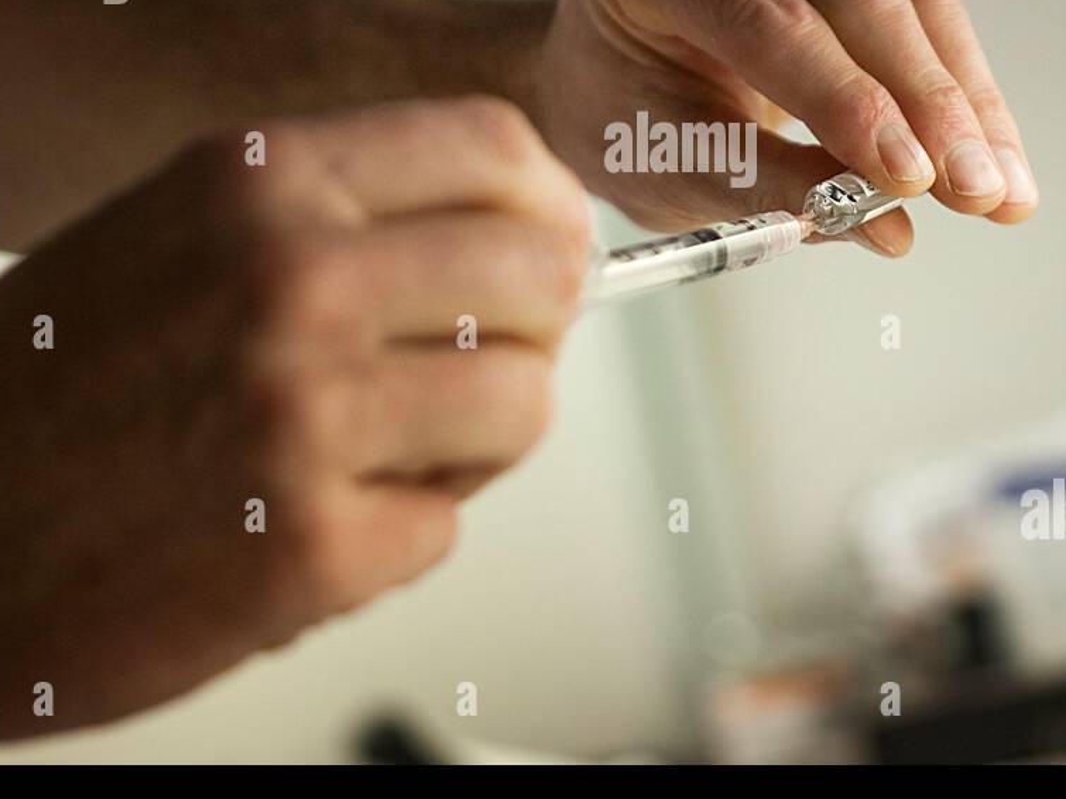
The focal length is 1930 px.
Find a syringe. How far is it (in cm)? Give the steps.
Pixel: (736, 239)
Edges: (586, 291), (901, 199)
Apparent size = sqrt((901 - 586)**2 + (291 - 199)**2) = 328 px
True size ~ 8.5 cm
Depth = focal length * true size / apparent size = 1930 * 8.5 / 328 = 50.0 cm
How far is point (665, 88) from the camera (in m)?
0.648
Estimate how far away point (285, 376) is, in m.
0.417
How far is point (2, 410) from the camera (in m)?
0.430
